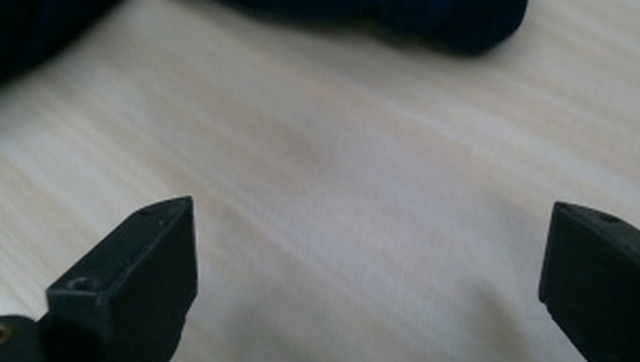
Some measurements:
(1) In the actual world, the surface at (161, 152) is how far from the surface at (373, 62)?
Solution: Around 7.4 cm.
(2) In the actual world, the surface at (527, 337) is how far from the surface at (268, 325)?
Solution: Around 6.4 cm.
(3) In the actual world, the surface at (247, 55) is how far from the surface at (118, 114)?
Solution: Around 4.6 cm.
